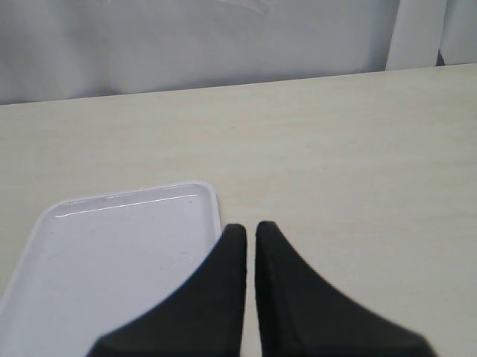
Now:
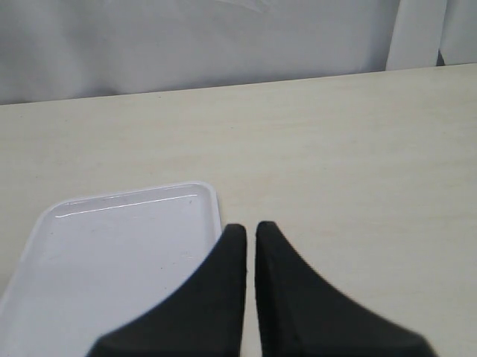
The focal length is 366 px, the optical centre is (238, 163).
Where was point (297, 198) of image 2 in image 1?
[296, 198]
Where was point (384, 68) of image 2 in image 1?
[384, 68]
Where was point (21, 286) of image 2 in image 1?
[20, 286]
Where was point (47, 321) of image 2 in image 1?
[46, 321]
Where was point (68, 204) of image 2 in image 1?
[68, 204]
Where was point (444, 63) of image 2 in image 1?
[444, 63]
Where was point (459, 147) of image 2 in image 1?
[459, 147]
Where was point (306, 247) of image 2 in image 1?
[306, 247]
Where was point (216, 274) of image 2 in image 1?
on the gripper
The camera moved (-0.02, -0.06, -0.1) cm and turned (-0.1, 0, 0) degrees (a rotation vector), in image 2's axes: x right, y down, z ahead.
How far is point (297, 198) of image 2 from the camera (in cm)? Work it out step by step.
Match in image 1: (296, 198)
Lens distortion: small
Without the rotation = (296, 198) rotated by (0.1, 0, 0) degrees = (296, 197)
Shift in x = 296 - 297 = -1 px, too small to triangulate
Depth by eye: about 41.9 cm
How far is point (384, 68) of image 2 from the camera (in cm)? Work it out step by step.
Match in image 1: (384, 68)
Lens distortion: small
Without the rotation = (384, 68) rotated by (0.1, 0, 0) degrees = (384, 67)
Shift in y = 67 - 68 = -1 px, too small to triangulate
Depth by eye: about 71.0 cm
